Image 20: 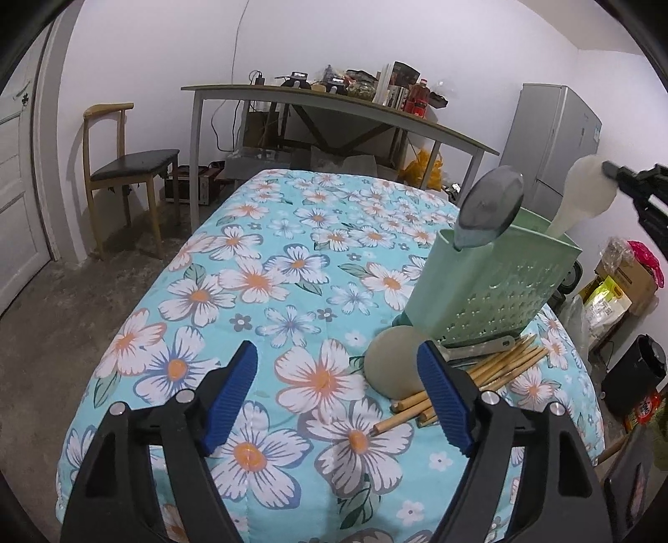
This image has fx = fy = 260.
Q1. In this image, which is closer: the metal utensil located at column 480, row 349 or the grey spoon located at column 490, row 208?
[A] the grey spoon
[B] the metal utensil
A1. [A] the grey spoon

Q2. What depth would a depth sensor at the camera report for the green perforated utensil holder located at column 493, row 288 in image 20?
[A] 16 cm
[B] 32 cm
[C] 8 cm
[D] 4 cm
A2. [A] 16 cm

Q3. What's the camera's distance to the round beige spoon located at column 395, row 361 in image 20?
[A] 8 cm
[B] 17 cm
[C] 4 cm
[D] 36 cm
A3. [B] 17 cm

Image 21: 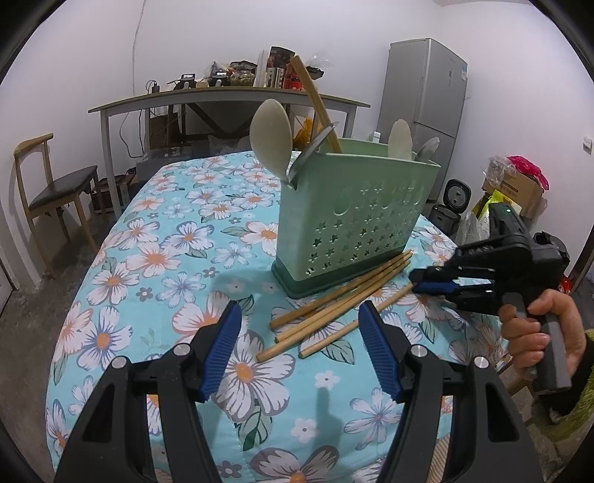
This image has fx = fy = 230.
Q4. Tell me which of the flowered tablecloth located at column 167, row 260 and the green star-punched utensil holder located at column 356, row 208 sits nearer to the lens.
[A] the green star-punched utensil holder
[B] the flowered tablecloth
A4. [A] the green star-punched utensil holder

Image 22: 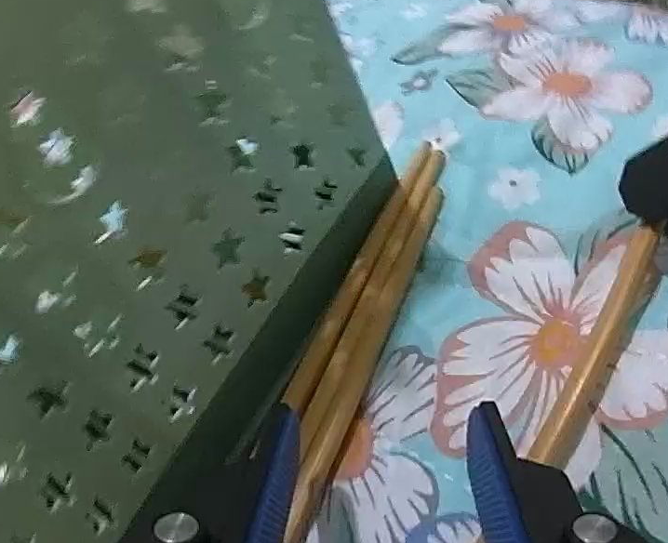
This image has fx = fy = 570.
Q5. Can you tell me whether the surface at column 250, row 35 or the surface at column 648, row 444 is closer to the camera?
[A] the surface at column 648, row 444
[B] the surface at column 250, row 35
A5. [A] the surface at column 648, row 444

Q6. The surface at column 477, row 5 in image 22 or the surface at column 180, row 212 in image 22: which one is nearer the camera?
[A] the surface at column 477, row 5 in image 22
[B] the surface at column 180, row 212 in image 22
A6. [B] the surface at column 180, row 212 in image 22

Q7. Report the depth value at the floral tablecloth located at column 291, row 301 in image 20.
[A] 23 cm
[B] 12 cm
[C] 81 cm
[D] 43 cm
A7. [A] 23 cm

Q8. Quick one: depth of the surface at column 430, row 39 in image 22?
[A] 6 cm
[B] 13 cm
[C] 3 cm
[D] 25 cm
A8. [D] 25 cm

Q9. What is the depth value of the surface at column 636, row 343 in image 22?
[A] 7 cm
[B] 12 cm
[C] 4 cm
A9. [B] 12 cm

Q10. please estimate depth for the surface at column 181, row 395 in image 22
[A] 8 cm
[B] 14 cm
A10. [B] 14 cm

